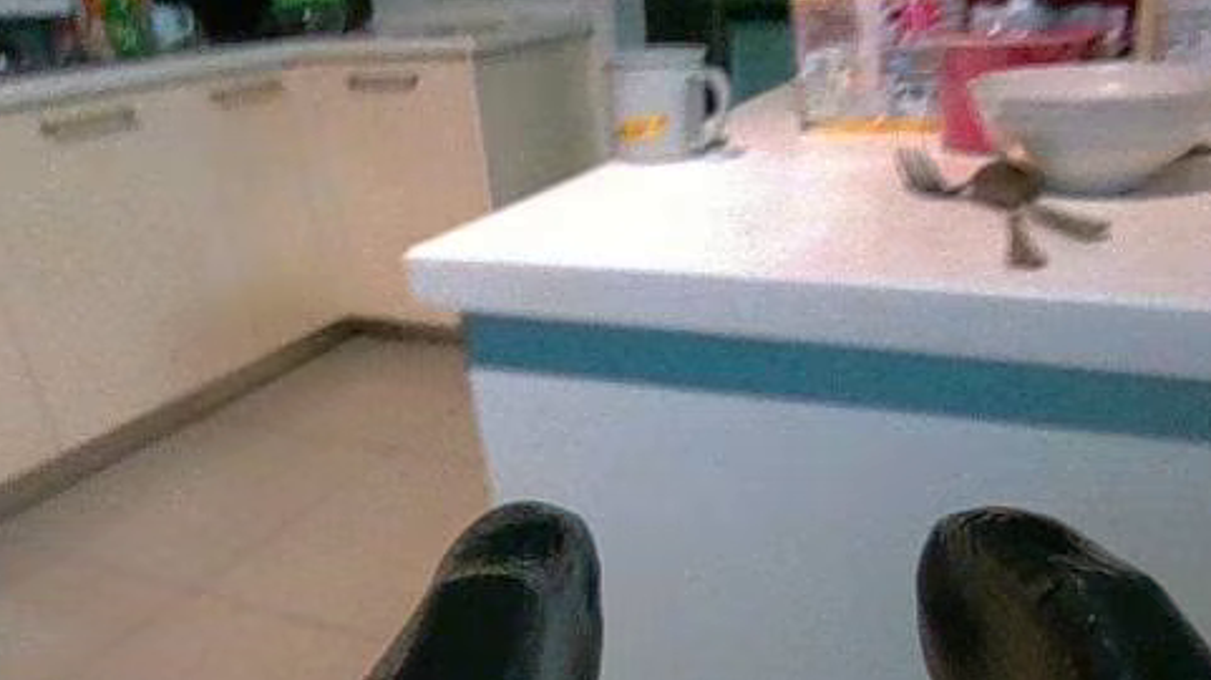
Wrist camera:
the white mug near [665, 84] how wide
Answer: My estimate is 9.3 centimetres.
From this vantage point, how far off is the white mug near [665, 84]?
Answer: The depth is 76.7 centimetres.
